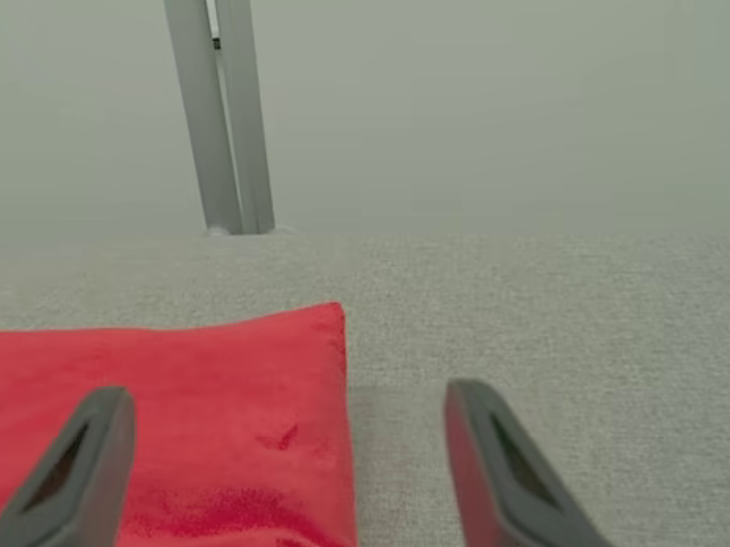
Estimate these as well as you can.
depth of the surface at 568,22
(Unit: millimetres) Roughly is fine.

Approximately 716 mm

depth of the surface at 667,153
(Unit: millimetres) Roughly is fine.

Approximately 766 mm

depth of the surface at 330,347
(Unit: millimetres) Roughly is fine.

Approximately 273 mm

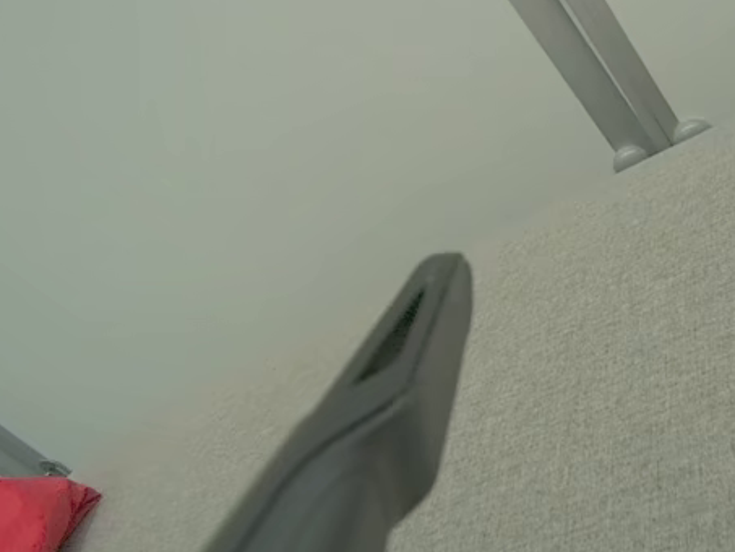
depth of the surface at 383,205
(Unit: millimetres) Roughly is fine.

Approximately 906 mm

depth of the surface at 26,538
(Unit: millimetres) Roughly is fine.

Approximately 558 mm

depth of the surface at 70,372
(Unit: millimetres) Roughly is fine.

Approximately 1236 mm

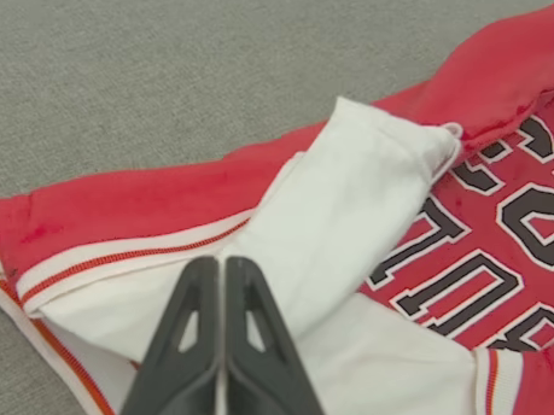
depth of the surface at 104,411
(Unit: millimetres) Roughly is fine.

Approximately 188 mm

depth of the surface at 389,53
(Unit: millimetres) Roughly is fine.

Approximately 365 mm

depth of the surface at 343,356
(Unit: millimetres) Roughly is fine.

Approximately 216 mm

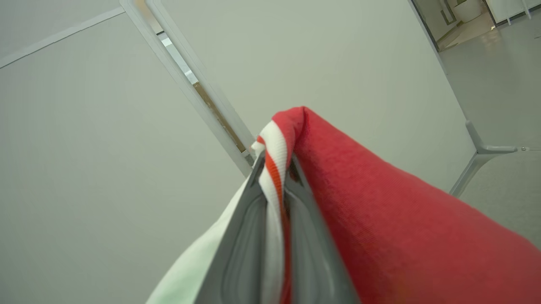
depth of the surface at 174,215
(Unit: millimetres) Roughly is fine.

Approximately 534 mm

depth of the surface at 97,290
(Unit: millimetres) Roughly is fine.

Approximately 471 mm

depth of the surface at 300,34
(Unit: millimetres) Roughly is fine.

Approximately 646 mm

